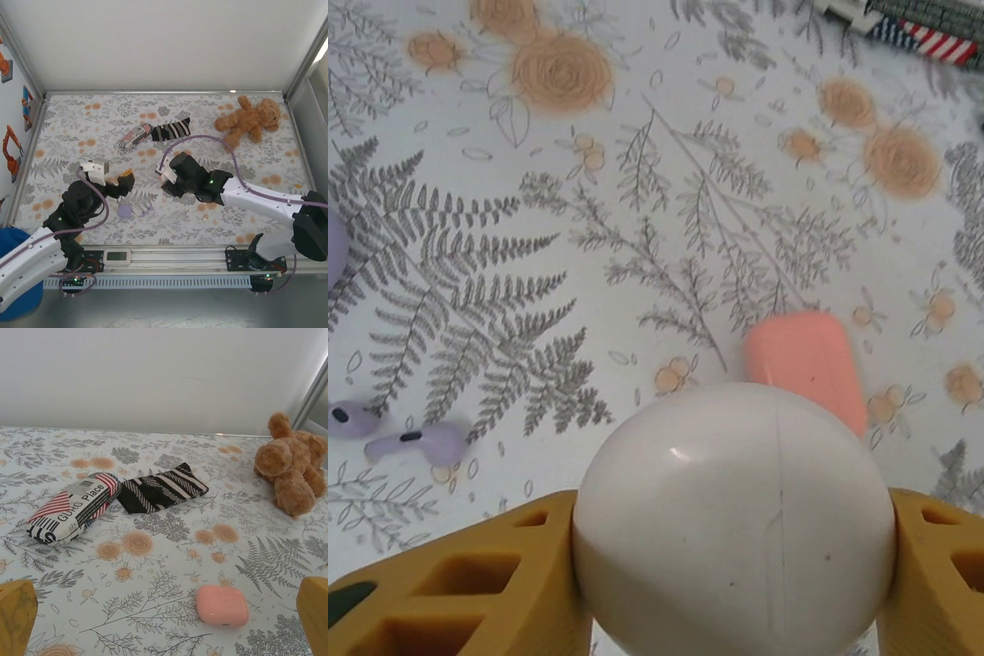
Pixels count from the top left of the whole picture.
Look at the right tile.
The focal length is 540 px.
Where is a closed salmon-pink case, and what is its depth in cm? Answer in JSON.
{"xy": [805, 363], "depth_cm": 21.7}
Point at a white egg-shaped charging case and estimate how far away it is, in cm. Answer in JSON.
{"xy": [733, 520], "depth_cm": 7.2}
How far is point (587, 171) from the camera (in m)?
0.242
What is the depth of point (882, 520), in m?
0.079
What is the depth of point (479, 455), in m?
0.204
